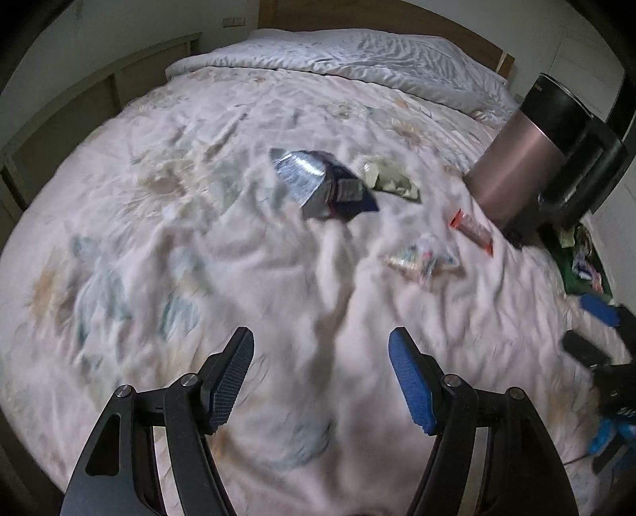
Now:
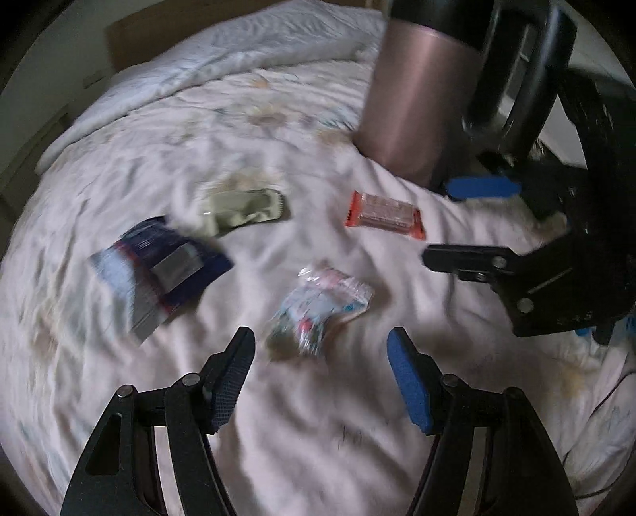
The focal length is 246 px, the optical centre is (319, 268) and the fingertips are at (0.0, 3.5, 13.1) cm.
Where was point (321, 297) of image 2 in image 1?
[437, 246]
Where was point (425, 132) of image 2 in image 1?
[512, 195]
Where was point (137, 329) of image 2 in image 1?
[304, 209]
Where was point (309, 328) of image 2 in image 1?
[429, 257]
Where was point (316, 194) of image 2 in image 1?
[437, 197]
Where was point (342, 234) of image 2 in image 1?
[447, 228]
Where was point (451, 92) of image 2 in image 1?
[538, 175]
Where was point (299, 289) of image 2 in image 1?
[423, 239]
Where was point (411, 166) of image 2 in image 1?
[496, 213]
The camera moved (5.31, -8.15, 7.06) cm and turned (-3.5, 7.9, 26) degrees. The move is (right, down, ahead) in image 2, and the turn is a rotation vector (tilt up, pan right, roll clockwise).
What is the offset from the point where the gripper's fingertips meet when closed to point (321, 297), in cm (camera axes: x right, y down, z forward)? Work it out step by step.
Match in image 1: (437, 246)
Lens distortion: small
With the camera's turn undone = (437, 246) rotated by (3.5, -7.9, -26) degrees = (376, 192)
Shift in y = 192 - 297 = -105 px
Pixels from centre = 192 - 268 = -76 px
Depth = (focal length × move down - pixels from centre × move ahead) / shift = (246 × (-8.15) - (-76) × 7.06) / (-105) = (-2004.9 - (-536.56)) / (-105) = -1468.34 / (-105) = 14.0 cm
Right of the camera = (x - centre x) × depth / focal length = (321 - 319) × 14.0 / 246 = 0.1 cm
Down from the camera = (y - centre y) × depth / focal length = (297 - 268) × 14.0 / 246 = 1.7 cm
Offset = (right, down, depth) - fingertips = (0.1, 1.7, 14.0) - (0.0, 3.5, 13.1) = (0.1, -1.8, 0.9) cm
Between the fingers? maybe
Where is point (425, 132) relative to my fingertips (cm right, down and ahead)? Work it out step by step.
Match in image 1: (512, 195)
Lens distortion: too large to triangulate
Depth by eye ≈ 17.9 cm
Right of the camera ≈ 9.4 cm
Down from the camera ≈ -12.1 cm
Offset = (right, down, depth) - fingertips = (9.4, -12.1, 17.9) - (0.0, 3.5, 13.1) = (9.4, -15.6, 4.8) cm
Between the fingers? no
